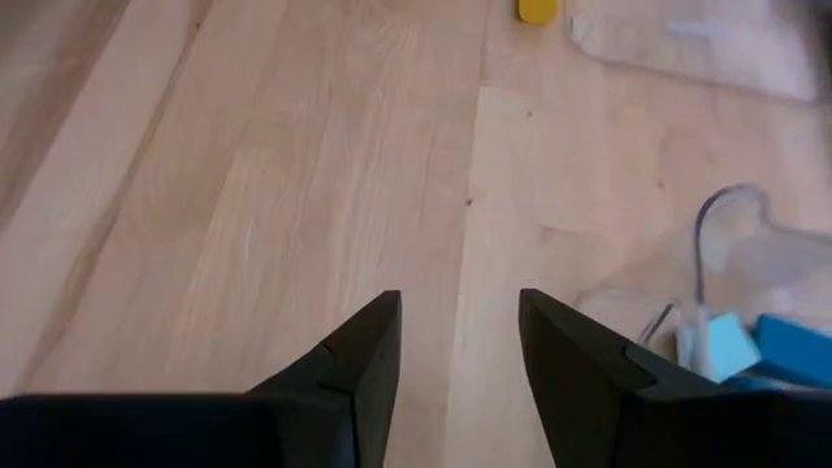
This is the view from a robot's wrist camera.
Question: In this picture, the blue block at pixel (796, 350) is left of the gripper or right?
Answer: Right, as far as I can tell.

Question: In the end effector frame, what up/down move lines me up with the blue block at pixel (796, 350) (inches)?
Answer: The blue block at pixel (796, 350) is 3 inches down.

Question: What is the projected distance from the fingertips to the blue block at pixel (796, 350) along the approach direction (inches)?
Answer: Approx. 4 inches.

